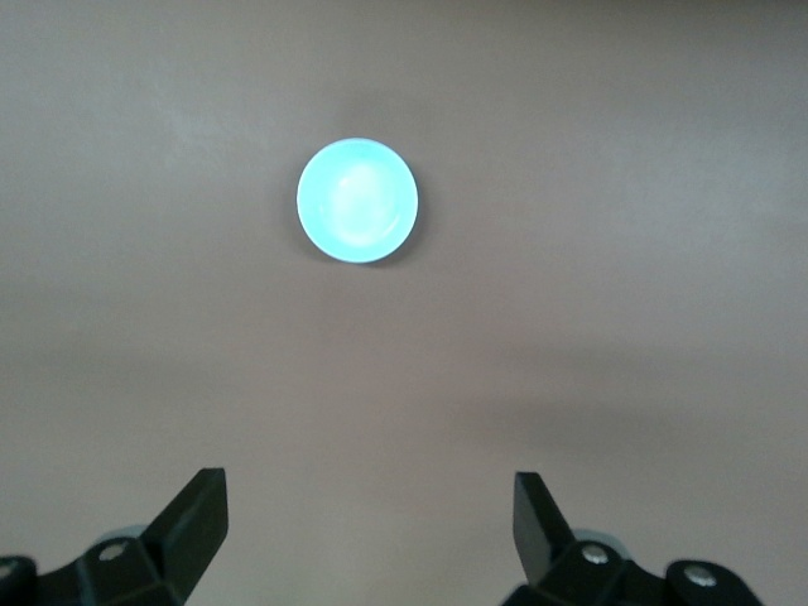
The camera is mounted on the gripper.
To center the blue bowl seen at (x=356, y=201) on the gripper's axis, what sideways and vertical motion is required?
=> 38 millimetres to the left; 127 millimetres up
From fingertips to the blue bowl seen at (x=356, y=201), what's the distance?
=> 386 millimetres
